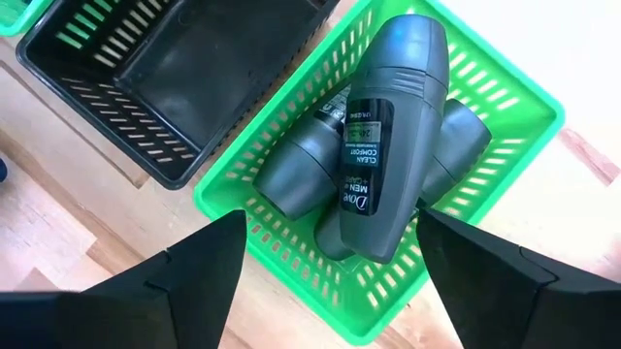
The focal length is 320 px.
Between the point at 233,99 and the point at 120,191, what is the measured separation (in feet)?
0.324

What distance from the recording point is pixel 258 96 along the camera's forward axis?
7.30 inches

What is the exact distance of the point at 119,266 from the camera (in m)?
0.213

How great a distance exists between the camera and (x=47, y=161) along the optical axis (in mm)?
214

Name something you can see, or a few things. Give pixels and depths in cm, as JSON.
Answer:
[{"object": "black tray", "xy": [147, 68], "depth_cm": 21.0}, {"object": "green tray", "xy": [485, 108], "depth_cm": 16.9}]

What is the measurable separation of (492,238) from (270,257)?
0.096 meters

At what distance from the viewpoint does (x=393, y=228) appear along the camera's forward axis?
128mm

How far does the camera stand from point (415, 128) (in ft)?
0.416

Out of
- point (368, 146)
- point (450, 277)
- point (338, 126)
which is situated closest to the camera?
point (450, 277)

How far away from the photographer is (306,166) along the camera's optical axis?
0.534ft

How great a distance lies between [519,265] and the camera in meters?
0.066

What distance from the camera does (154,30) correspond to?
20.8cm

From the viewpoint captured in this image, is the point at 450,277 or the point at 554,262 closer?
the point at 554,262

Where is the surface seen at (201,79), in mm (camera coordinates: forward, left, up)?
(209, 71, 62)

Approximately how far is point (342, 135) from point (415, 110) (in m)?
0.042

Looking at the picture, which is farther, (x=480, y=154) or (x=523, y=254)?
(x=480, y=154)

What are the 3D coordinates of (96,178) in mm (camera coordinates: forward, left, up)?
(213, 144, -4)

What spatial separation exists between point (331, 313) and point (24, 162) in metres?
0.228
